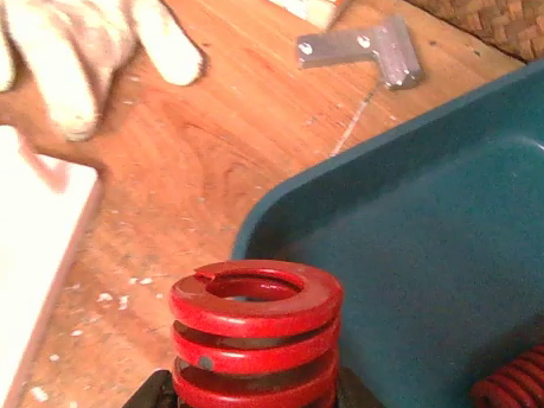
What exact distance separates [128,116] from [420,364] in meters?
0.221

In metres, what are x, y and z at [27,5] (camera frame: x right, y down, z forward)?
(-0.133, -0.108, 0.249)

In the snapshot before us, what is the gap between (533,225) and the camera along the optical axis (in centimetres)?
28.0

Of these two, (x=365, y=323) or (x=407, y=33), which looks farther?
(x=407, y=33)

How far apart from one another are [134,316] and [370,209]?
0.146m

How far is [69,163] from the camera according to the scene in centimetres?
25.1

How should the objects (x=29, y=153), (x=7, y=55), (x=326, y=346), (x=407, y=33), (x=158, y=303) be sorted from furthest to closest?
(x=407, y=33), (x=7, y=55), (x=158, y=303), (x=29, y=153), (x=326, y=346)

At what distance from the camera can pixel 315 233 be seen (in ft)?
0.855

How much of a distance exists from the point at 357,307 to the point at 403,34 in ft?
0.576

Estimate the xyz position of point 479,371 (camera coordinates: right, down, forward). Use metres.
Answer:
(0.111, 0.090, 0.245)

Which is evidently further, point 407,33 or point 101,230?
point 407,33

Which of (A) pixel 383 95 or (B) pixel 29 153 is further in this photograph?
(A) pixel 383 95

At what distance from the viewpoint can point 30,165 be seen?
208 millimetres

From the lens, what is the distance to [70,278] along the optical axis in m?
0.243

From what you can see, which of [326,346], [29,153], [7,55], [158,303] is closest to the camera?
[326,346]

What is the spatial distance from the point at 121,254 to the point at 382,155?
0.148 m

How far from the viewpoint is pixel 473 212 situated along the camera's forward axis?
0.916ft

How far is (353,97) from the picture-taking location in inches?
12.02

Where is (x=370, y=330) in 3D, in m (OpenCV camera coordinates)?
(0.053, 0.068, 0.247)

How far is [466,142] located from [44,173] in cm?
23.6

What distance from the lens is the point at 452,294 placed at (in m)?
0.259

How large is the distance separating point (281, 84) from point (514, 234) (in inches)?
6.66

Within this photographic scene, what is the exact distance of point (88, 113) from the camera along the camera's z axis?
258mm
